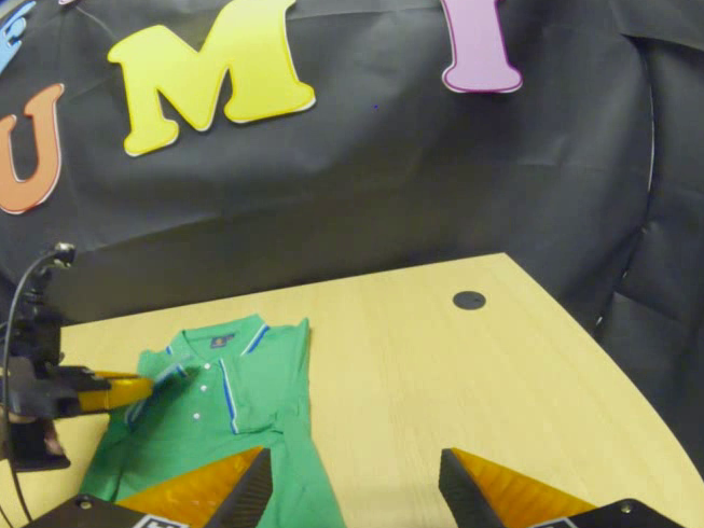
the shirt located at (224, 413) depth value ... 14.5 in.
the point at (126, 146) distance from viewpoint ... 19.4 in.
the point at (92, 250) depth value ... 22.2 in.
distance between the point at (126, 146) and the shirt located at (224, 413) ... 21.1 in.
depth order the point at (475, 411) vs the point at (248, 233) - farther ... The point at (248, 233).
